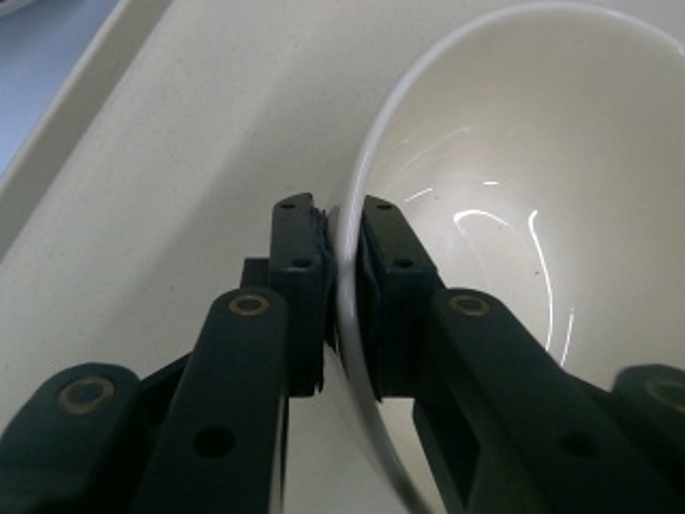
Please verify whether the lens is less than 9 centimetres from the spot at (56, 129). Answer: no
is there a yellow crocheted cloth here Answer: no
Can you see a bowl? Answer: yes
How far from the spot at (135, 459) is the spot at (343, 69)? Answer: 13.6 centimetres
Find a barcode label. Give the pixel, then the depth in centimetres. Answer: This image doesn't seem to have a barcode label in it.
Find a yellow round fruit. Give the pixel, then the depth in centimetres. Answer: The camera can't see the yellow round fruit from here.
